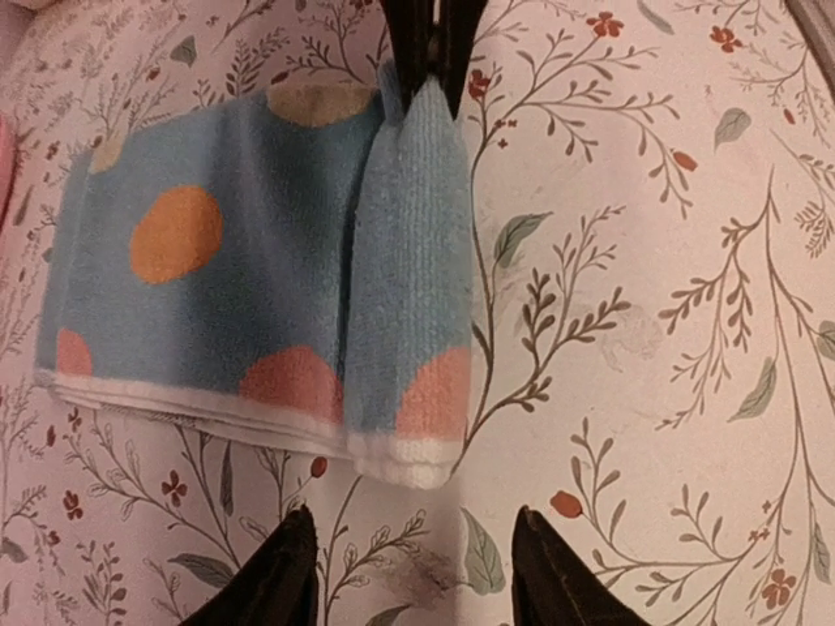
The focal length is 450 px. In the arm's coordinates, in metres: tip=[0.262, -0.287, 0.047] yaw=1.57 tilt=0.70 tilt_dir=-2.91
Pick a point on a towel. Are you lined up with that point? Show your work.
Towel: at (258, 283)
Spot straight below the gripper: (442, 495)
Gap right in the image ≈ -0.063 m
Gap up in the image ≈ 0.073 m
Image right, in the arm's axes = (cos(yaw), sin(yaw)) = (cos(1.57), sin(1.57)) = (0.001, 1.000)
Image up, in the arm's axes = (-sin(yaw), cos(yaw)) = (-1.000, 0.001)
Move = gap right × image right + gap up × image up = -0.063 × (0.001, 1.000) + 0.073 × (-1.000, 0.001) = (-0.073, -0.063) m
Target = tip + move = (0.262, -0.287) + (-0.073, -0.063) = (0.189, -0.350) m
Distance to move = √((-0.073)² + (-0.063)²) = 0.096 m
Lined up (within 0.02 m)? 0.096 ≥ 0.02, so no
